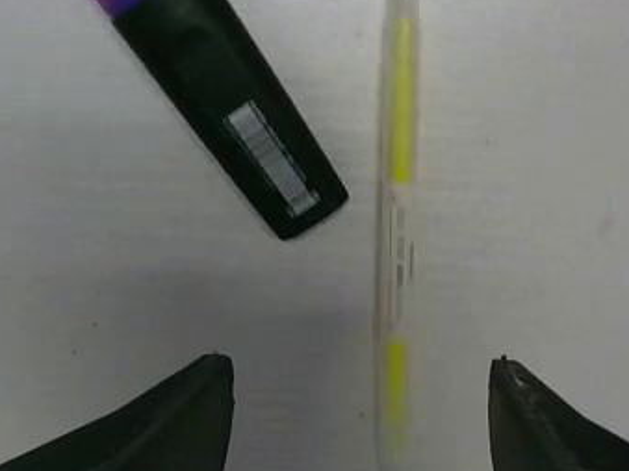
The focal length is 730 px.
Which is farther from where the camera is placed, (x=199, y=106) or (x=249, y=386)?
(x=249, y=386)

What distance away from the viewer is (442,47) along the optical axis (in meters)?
0.207

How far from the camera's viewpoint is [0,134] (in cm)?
20.8

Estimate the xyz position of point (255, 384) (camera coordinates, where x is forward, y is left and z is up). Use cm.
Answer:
(23.2, 1.9, -4.8)

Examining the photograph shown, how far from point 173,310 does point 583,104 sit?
13.7cm

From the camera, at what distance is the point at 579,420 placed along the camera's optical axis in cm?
10.2

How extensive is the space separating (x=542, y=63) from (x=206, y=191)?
104 millimetres

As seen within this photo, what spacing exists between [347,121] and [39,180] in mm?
87

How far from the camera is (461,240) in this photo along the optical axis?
22.3 cm

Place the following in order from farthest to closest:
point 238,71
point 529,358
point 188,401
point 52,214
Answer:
point 529,358
point 52,214
point 238,71
point 188,401

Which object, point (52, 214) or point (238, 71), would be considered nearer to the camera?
point (238, 71)

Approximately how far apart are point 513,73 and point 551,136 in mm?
23

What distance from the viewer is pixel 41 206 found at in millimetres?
213

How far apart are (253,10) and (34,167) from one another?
74 mm

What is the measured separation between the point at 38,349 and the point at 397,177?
0.392 feet

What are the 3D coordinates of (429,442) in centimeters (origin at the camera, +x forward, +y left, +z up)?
(24.1, -3.9, -7.0)

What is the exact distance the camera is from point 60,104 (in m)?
0.206

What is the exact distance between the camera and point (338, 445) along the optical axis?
0.239m

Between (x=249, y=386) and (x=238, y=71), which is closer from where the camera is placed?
(x=238, y=71)

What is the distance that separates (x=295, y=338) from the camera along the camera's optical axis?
0.228 metres

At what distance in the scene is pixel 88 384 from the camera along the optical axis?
229 millimetres

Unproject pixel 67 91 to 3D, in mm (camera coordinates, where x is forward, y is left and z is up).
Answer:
(206, 66, 38)

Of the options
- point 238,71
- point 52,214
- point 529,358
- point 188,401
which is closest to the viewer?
point 188,401
